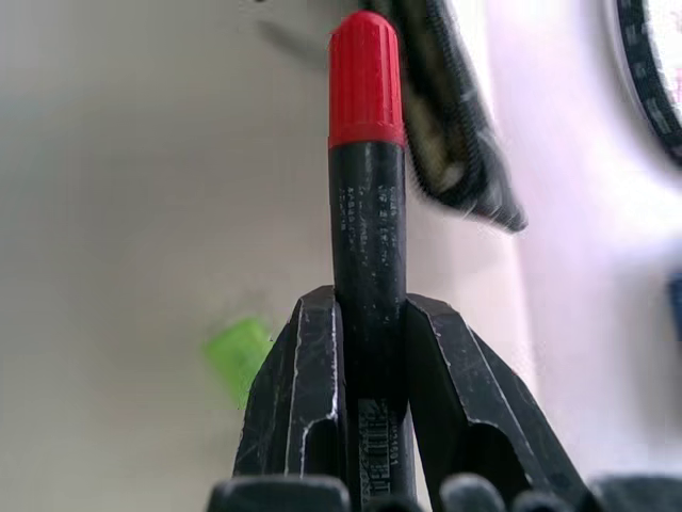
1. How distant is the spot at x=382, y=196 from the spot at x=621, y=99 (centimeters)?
The distance is about 35.2 cm.
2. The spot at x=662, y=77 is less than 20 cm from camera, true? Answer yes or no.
no
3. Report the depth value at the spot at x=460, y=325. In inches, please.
Approximately 3.0 in.
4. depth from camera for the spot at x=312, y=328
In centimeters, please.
Maybe 7.4 cm.
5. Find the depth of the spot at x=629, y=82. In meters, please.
The depth is 0.342 m.
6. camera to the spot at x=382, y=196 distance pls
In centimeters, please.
8.7 cm or so.
